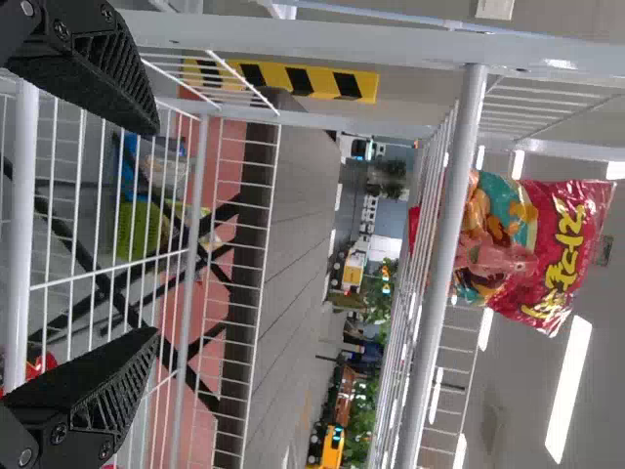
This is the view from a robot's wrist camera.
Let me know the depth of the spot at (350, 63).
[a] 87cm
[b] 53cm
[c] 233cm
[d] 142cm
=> d
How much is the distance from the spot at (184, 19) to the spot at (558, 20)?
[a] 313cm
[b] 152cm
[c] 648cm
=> b
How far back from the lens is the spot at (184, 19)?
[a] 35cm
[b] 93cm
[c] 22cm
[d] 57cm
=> c
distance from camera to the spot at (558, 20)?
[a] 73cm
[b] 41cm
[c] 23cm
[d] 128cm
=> d
